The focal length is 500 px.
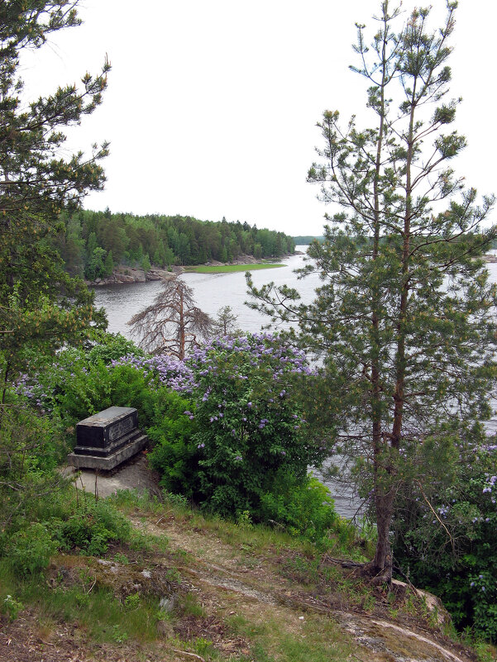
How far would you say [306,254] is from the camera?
20.2 ft

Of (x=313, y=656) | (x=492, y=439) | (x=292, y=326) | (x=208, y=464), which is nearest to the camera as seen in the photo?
(x=313, y=656)

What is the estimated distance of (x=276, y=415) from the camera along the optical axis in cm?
786

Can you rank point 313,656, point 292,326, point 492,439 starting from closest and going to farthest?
point 313,656
point 492,439
point 292,326

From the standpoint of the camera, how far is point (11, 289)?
10.5 metres

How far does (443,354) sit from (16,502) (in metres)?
4.30

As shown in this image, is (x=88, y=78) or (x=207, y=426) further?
(x=207, y=426)

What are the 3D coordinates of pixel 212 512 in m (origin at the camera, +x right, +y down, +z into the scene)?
(-0.54, 2.75, 7.59)

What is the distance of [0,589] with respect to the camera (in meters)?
3.97

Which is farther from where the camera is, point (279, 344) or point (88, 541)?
point (279, 344)

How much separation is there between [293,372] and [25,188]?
381 cm

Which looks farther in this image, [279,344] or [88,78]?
[279,344]

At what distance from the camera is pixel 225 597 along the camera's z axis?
498 centimetres

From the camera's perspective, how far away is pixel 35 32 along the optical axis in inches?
187

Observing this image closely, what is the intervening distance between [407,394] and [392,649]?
239 cm

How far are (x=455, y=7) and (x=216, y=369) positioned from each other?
5539 millimetres

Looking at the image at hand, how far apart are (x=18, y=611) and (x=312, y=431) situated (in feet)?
10.4

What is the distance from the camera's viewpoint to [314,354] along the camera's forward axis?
593cm

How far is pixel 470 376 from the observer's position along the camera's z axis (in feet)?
16.3

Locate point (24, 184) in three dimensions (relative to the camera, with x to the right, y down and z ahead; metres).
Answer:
(-2.45, -1.60, 5.48)

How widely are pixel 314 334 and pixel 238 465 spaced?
3.06 metres

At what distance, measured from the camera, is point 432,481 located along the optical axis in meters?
5.09

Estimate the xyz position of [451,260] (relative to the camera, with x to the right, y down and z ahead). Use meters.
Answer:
(2.05, -0.71, 5.09)
